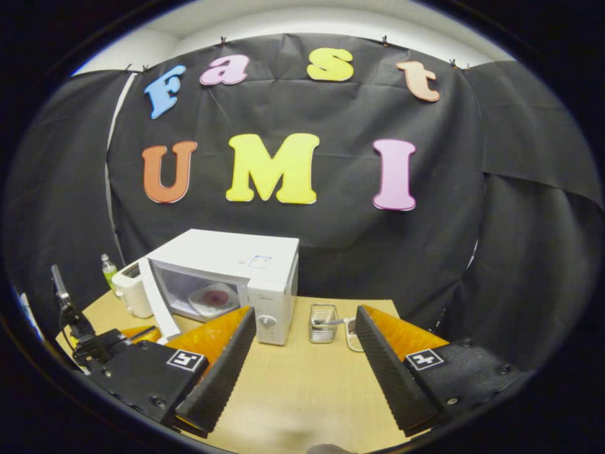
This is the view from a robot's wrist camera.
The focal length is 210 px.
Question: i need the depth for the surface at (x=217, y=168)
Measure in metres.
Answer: ~0.723 metres.

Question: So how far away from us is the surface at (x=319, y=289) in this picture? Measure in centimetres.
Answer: ~84.0 centimetres.

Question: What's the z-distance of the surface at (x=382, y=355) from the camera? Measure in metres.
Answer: ~0.082 metres.

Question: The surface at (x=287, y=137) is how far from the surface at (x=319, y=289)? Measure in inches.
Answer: ~28.3 inches.

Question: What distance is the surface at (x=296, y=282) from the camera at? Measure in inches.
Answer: ~25.6 inches.

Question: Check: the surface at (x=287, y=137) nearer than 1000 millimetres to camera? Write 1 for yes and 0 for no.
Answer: 1

